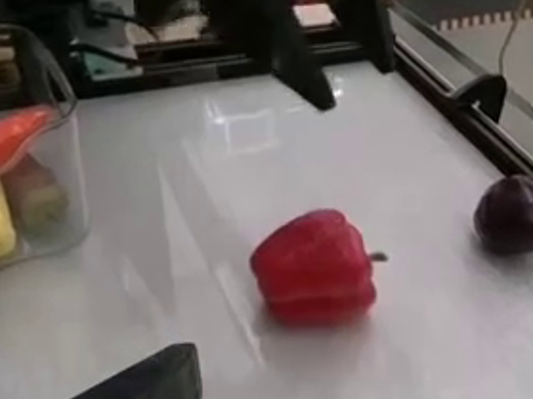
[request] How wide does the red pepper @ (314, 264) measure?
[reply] Roughly 3 inches.
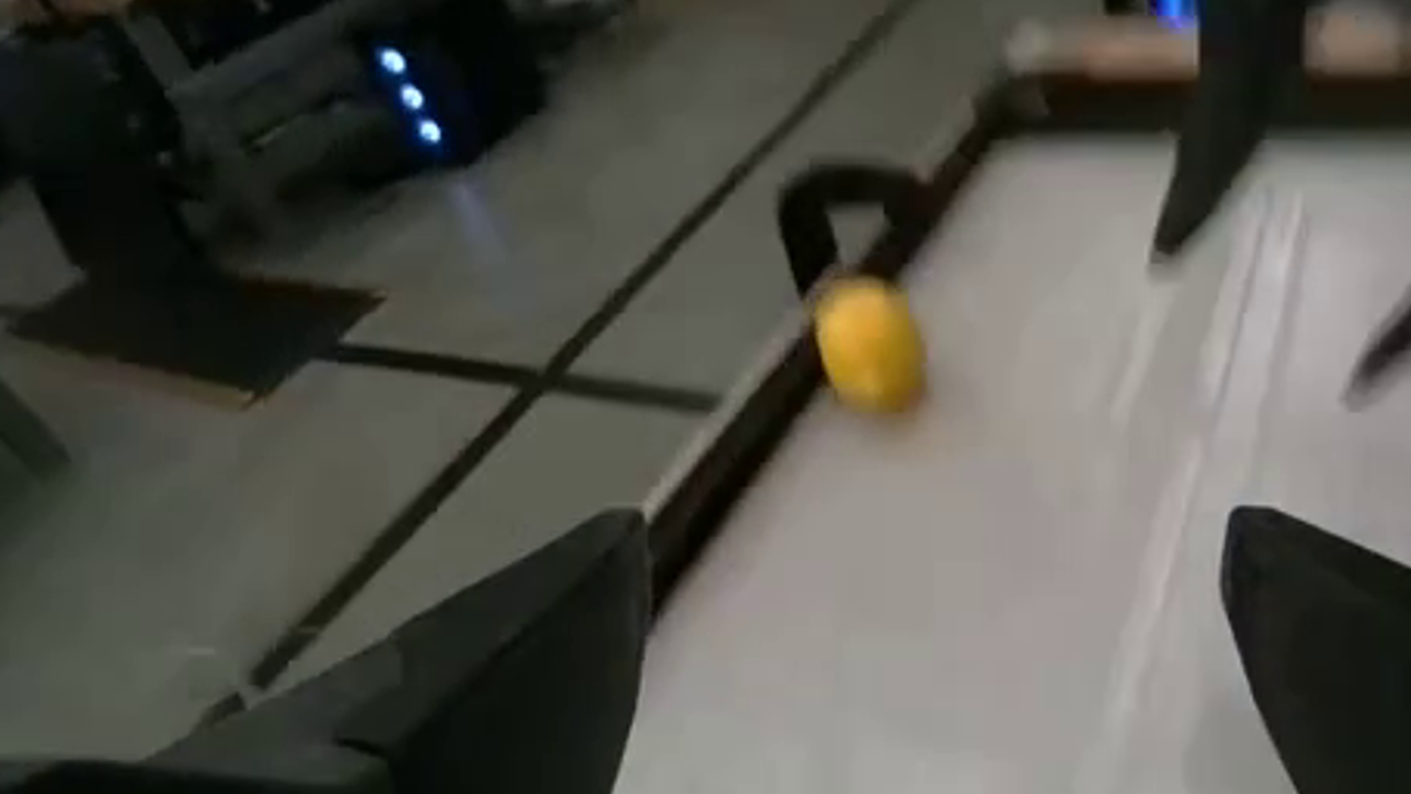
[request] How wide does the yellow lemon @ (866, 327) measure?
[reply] Roughly 2 inches.
